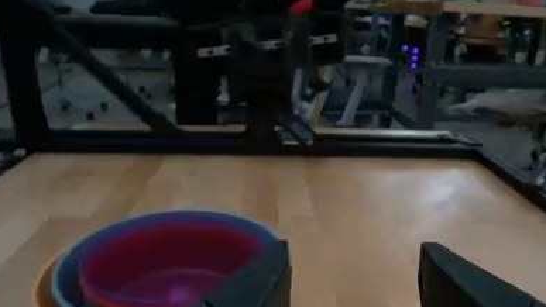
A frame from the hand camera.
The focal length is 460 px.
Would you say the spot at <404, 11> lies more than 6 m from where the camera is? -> nope
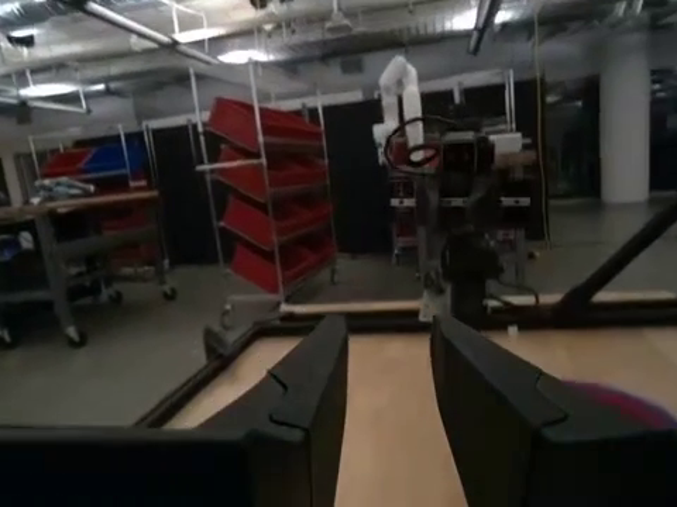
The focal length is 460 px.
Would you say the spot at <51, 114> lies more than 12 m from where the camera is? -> nope
